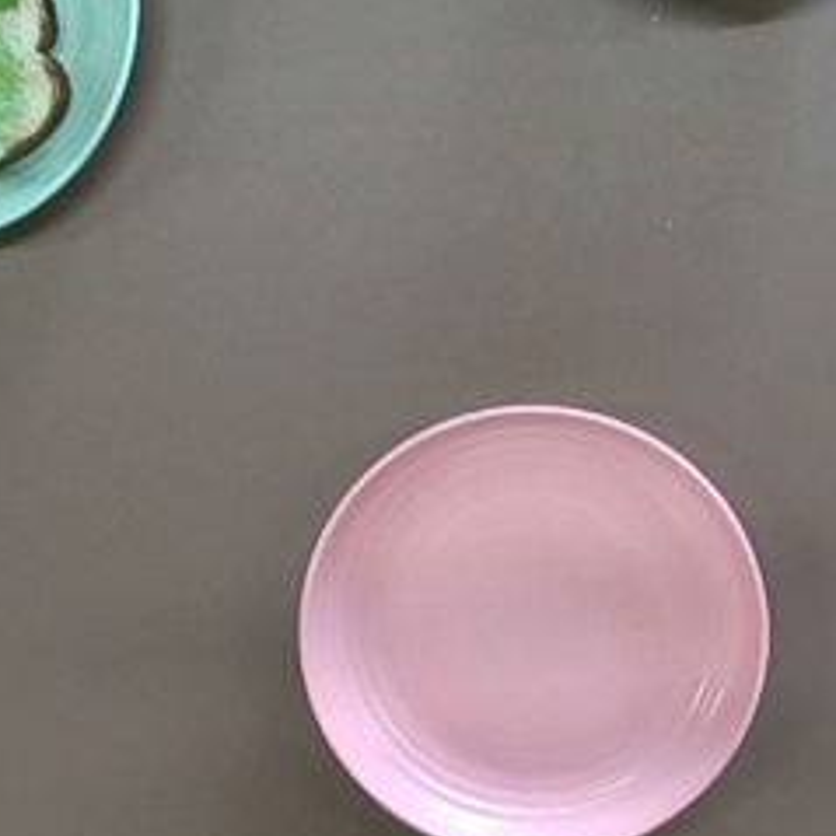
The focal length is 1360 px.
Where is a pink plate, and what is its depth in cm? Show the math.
Position in the image: (540, 631)
Endpoints: (299, 634), (767, 634)
Size in the image = 767 − 299 = 468 px
Real size ≈ 19.9 cm
Distance from the camera = focal length × real size ÷ size in the image = 1360 × 19.9 ÷ 468 = 57.8 cm
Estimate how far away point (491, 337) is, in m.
0.576
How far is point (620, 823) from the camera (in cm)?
58.8
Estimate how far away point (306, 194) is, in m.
0.568
